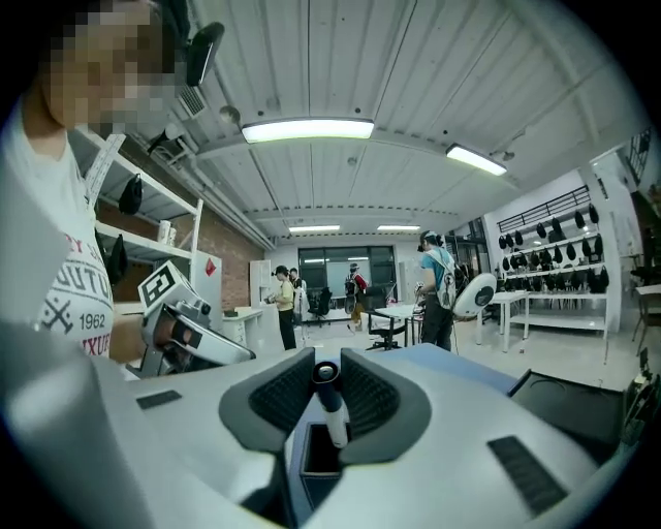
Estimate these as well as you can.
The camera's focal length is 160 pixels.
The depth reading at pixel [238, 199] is 2.55 m.
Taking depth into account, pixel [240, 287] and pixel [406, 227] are 4.20 m apart.
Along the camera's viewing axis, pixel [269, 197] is 2.69 m out.
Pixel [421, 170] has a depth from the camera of 2.14 m.
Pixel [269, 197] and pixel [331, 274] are 2.46 m apart.
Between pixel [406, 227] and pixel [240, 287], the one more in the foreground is pixel [240, 287].
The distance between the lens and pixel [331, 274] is 4.24 m.
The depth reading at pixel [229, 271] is 2.68 m.
